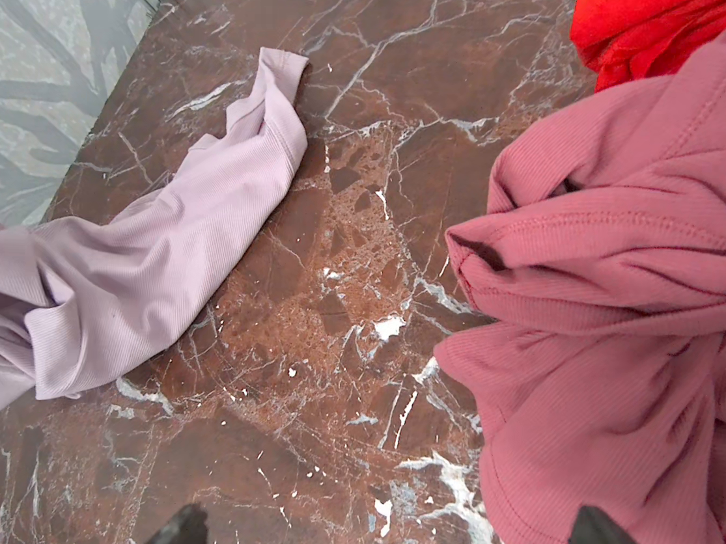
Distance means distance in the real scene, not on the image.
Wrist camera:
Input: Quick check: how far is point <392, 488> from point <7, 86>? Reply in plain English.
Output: Approximately 70.9cm.
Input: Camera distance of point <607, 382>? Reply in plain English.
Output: Close to 17.1cm.
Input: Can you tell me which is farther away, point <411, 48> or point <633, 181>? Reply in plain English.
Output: Point <411, 48> is further away.
